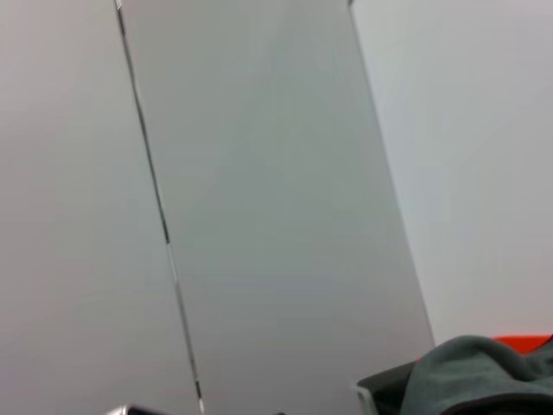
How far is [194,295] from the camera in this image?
0.78 meters

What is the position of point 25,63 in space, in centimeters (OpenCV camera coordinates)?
(-37.7, -21.4, 77.7)

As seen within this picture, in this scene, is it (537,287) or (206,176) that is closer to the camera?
(537,287)

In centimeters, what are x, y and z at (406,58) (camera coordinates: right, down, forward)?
(20.3, -24.7, 86.1)

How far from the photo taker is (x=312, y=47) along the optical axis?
2.966 ft

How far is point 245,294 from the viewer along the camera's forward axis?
2.610 ft

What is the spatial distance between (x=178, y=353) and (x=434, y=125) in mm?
519

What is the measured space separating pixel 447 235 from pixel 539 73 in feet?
0.90

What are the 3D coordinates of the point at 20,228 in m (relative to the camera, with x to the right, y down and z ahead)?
(-0.374, 0.028, 0.754)

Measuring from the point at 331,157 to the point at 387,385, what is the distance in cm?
40.1

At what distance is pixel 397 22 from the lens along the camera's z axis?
0.87m

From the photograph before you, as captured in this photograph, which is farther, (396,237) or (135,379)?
(396,237)

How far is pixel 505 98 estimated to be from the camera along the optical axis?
2.318 ft

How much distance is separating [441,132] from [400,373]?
0.38 meters

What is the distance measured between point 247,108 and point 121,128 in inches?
7.83

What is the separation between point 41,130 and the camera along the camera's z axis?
30.36 inches

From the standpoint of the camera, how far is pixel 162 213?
0.79 metres

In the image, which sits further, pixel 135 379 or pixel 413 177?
pixel 413 177

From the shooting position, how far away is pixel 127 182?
0.79 m

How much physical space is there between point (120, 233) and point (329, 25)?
0.50 metres

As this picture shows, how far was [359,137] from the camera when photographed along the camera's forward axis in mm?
904
